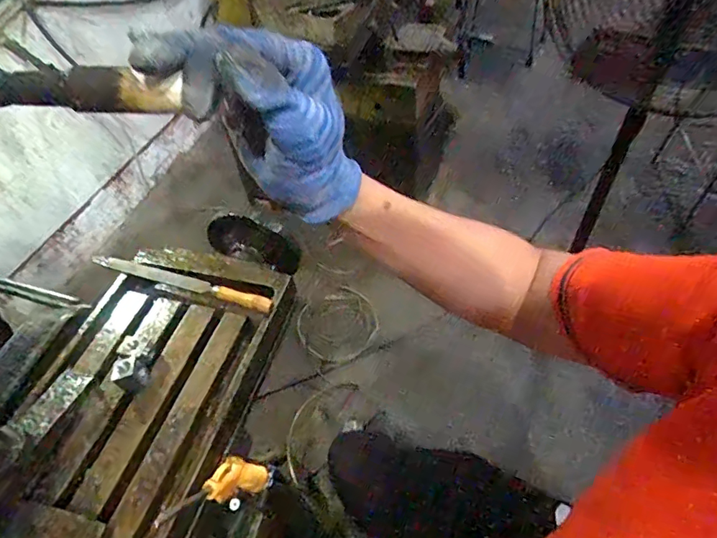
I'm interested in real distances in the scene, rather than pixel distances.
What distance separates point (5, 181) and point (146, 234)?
24.96 inches

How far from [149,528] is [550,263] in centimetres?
45.0

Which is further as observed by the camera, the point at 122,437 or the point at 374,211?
the point at 122,437

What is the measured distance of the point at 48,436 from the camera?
0.48 meters

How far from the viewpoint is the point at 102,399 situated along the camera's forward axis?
518mm

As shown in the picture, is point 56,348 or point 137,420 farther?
point 56,348

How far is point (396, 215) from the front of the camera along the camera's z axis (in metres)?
0.32

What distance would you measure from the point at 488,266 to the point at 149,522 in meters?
0.41

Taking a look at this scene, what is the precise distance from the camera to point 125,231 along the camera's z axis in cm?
208.7

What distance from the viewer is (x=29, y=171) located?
1.58m

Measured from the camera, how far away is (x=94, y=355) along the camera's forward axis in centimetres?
57.5

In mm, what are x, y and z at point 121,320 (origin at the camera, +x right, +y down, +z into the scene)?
(-306, 67, 608)

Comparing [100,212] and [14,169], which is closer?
[14,169]

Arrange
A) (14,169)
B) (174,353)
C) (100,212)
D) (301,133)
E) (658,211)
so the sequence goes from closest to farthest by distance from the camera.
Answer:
(301,133) < (658,211) < (174,353) < (14,169) < (100,212)

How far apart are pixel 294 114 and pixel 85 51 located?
1919 mm

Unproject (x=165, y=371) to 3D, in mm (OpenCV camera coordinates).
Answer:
(-226, 119, 551)

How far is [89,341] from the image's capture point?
59.1 centimetres

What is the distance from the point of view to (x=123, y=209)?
6.689ft

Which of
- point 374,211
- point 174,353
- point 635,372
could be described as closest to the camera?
point 374,211

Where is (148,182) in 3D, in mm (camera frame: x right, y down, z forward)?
(-944, -390, 2121)

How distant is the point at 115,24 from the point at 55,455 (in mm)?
2072

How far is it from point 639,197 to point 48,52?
6.014 feet

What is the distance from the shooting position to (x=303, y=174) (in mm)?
264
